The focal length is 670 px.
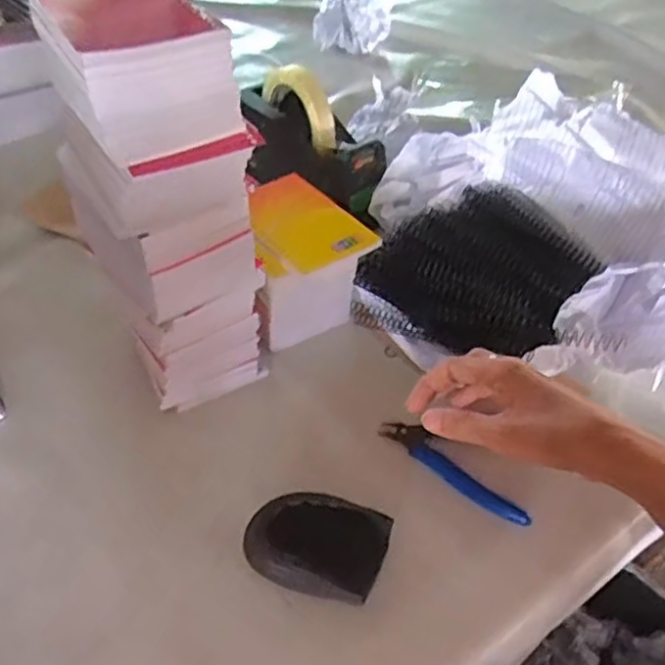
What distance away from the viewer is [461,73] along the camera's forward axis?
93.8 centimetres

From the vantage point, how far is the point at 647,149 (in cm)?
55.5

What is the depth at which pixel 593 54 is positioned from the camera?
0.973 metres

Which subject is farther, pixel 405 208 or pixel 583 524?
pixel 405 208

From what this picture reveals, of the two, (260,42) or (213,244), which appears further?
(260,42)

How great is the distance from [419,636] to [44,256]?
1.596ft

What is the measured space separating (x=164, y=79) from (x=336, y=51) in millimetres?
709

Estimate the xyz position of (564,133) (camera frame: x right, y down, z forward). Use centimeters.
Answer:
(20.4, -17.5, 60.1)

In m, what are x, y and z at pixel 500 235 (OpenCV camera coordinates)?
(0.150, -0.086, 0.605)

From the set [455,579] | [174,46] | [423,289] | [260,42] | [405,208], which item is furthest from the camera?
[260,42]

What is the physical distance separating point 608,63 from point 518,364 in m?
0.719

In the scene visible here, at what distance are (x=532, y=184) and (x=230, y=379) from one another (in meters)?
0.340

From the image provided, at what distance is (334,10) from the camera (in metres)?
0.964

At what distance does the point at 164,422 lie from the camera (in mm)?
524

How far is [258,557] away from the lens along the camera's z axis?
0.416 metres

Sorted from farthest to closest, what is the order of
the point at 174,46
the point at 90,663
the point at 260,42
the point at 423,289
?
the point at 260,42 > the point at 423,289 > the point at 90,663 > the point at 174,46

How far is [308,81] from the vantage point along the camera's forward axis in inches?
25.44

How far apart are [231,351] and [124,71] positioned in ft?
0.779

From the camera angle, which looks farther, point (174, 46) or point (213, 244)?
point (213, 244)

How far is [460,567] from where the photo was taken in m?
0.435

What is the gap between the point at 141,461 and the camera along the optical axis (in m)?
0.491

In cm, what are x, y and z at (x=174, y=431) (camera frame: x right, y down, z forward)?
(-12.3, 7.7, 51.9)

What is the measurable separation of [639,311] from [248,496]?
0.340 m
